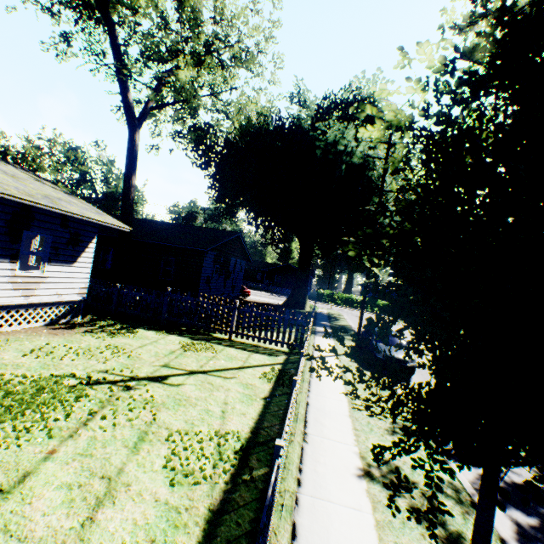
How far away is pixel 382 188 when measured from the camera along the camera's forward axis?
47.6 ft

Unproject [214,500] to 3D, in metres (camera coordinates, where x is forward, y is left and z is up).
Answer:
(4.09, 0.86, -3.43)

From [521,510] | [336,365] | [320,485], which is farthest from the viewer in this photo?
[521,510]

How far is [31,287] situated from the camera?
10.0 m

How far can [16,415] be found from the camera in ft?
17.0

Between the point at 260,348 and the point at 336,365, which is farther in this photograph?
the point at 260,348

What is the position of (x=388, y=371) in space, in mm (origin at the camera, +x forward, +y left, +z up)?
(2672, -1140, -981)

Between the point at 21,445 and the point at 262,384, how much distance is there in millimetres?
5690

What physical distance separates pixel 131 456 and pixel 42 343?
22.3ft

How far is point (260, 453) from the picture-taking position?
17.5ft

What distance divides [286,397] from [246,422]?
2.01m

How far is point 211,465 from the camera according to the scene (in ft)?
15.7

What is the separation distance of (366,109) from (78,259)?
12671 millimetres

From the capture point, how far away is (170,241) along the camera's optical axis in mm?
18141

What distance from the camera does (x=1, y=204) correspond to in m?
8.72

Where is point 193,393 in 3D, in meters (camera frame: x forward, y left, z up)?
(7.33, 2.12, -3.27)

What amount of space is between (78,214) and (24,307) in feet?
13.0

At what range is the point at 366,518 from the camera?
162 inches

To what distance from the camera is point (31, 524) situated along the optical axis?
10.9 ft

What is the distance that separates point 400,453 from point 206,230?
861 inches

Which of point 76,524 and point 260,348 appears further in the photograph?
point 260,348

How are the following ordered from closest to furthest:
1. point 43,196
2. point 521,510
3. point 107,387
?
point 521,510, point 107,387, point 43,196

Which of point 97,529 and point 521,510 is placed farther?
point 521,510
